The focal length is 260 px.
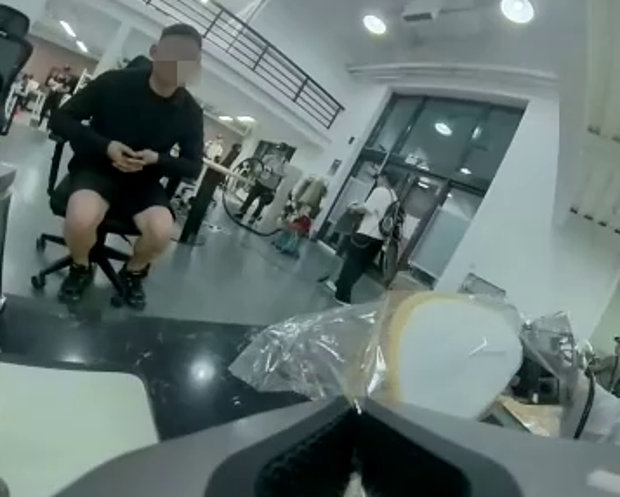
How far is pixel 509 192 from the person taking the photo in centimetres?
351.8

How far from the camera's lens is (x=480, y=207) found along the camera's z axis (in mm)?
3821

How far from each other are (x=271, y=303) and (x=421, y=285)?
2.990 m

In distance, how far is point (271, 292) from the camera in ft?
7.938

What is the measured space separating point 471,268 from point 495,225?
2.709 feet

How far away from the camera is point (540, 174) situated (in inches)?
126.03

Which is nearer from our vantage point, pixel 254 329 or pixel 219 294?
pixel 254 329

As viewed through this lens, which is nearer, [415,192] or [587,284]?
[587,284]

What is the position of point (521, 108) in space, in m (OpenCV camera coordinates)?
(4.027, -2.880, 3.869)

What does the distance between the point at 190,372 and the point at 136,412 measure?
3.90 inches

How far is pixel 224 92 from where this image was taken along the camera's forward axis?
573.2cm

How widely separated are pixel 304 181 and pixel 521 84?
5.289 metres

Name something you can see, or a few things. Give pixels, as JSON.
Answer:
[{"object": "chair", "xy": [59, 162]}, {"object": "slipper", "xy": [447, 353]}]

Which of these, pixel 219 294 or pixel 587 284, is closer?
pixel 219 294

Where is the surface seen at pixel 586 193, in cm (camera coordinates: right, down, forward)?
(333.1, -76.4, 217.0)

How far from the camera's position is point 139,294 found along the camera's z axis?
1.297 meters

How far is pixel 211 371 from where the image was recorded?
0.354 meters

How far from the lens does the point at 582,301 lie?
95.84 inches
